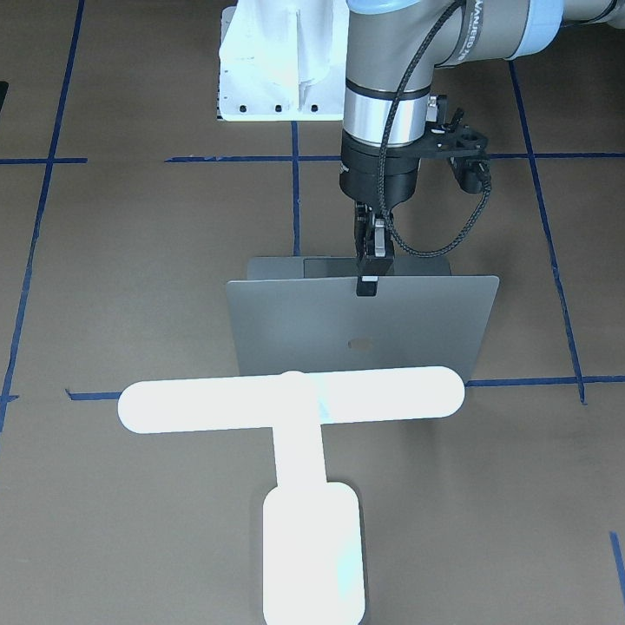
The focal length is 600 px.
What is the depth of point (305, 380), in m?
0.473
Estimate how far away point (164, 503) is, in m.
0.766
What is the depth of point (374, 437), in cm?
81.4
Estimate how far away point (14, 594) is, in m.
0.716
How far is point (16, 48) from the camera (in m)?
1.070
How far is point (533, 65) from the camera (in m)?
1.115
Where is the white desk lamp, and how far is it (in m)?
(312, 567), 0.425 m
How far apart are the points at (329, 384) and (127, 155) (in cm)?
68.6
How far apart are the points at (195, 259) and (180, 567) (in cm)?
43.4
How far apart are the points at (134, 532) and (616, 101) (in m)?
1.053
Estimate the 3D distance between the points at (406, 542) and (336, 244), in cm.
44.3
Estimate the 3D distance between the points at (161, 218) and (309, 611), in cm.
68.4
